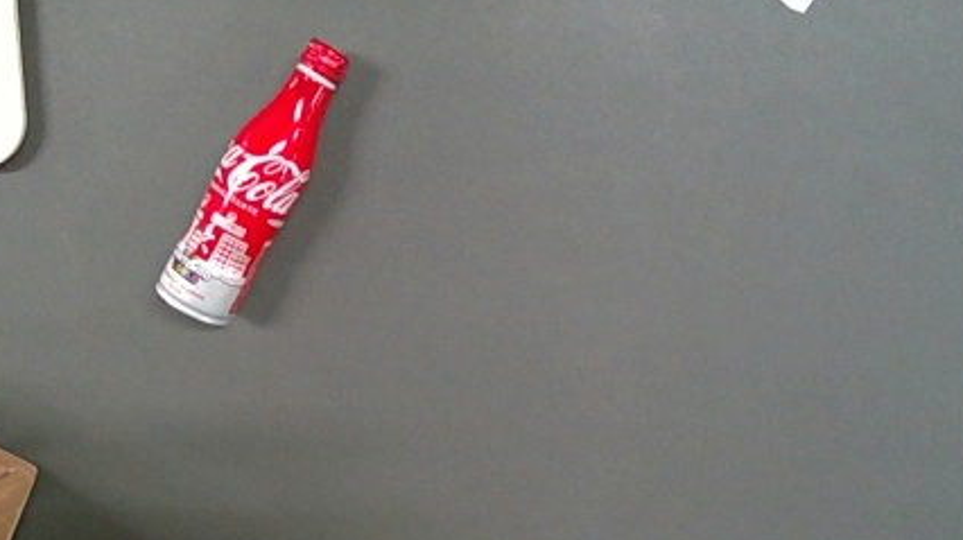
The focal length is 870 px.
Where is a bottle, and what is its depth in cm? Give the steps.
Location: (265, 170)
Edge pixels: (186, 313), (331, 47)
Size in the image = √((331 − 186)² + (313 − 47)²) = 303 px
Physical size ≈ 18.4 cm
Depth = focal length × physical size ÷ size in the image = 870 × 18.4 ÷ 303 = 52.8 cm
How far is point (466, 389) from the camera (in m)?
0.596
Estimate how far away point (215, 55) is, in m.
0.558
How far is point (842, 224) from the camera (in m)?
0.564
